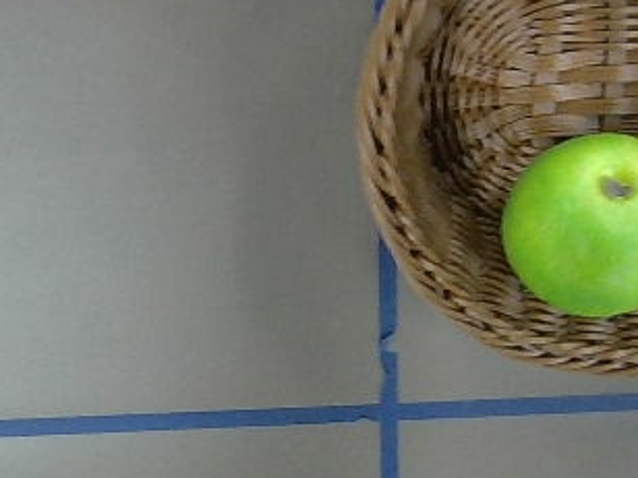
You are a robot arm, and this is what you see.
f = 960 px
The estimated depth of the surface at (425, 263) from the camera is 43.6 centimeters.
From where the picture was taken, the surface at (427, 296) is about 44.2 centimeters away.
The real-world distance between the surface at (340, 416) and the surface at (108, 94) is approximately 21.0 centimeters.
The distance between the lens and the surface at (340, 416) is 52.1 centimeters.
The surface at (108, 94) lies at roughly 46.7 centimeters from the camera.
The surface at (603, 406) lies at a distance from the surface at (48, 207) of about 31.1 centimeters.
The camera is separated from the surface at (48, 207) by 48.0 centimeters.
